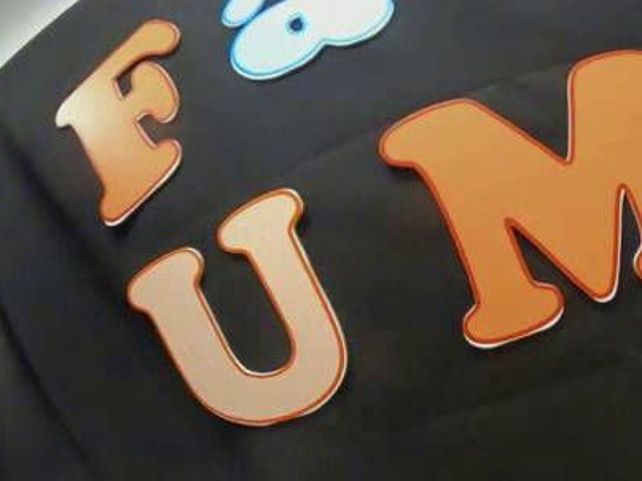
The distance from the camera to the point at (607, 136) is forty-nine centimetres.
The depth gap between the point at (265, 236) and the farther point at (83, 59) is fourteen centimetres.
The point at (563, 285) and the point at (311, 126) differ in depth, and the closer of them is the point at (563, 285).
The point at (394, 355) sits fifty-six centimetres from the camera.
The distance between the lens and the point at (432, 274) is fifty-five centimetres.
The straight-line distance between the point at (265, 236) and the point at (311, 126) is sixteen centimetres.
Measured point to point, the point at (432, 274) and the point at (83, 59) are sixty-nine centimetres apart.
